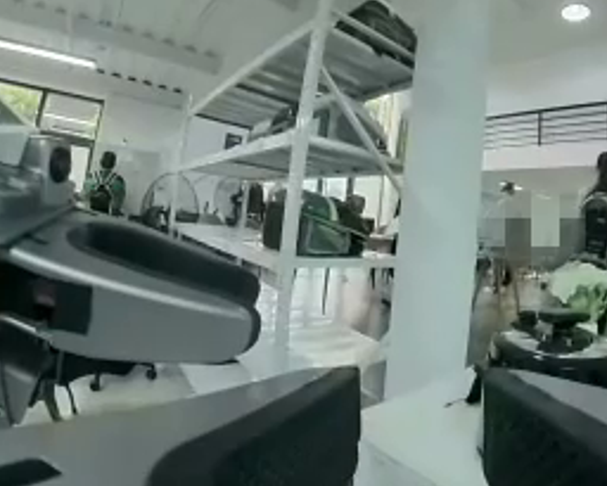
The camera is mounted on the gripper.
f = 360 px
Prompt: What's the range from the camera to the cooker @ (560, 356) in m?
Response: 0.45

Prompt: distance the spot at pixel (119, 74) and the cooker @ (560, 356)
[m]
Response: 6.50

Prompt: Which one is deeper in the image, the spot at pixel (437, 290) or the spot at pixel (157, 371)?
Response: spot at pixel (157, 371)

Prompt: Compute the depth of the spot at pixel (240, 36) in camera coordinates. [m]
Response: 3.52

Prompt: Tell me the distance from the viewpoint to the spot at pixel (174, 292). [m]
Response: 0.14

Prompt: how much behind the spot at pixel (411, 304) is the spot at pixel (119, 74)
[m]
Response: 4.00

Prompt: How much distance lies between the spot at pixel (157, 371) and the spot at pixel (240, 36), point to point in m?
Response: 3.16

